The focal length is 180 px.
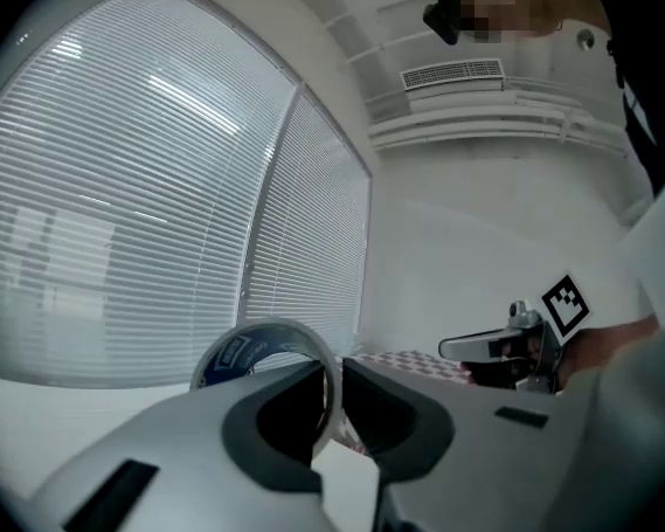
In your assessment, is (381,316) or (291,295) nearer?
(291,295)

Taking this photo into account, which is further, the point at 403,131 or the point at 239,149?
the point at 403,131

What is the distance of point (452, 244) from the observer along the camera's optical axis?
1278 millimetres

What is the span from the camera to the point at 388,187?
1.647 m

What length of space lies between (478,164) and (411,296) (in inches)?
55.66

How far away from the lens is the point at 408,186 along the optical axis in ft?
5.109

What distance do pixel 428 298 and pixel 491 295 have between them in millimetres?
494

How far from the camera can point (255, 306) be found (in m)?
0.620

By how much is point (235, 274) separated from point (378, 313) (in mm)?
1214

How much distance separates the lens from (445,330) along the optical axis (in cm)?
116.4

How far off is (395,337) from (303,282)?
96.1 centimetres

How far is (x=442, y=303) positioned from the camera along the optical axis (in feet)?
4.011

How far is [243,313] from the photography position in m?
0.573

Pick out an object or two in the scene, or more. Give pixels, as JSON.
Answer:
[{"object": "roll", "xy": [262, 351]}]

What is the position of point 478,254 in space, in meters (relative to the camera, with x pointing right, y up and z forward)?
(1.151, 0.107, 1.167)

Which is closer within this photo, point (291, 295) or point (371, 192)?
point (291, 295)

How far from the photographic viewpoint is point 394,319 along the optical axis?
4.492ft

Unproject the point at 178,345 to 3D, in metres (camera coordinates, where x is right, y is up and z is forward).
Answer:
(-0.445, -0.223, 0.378)
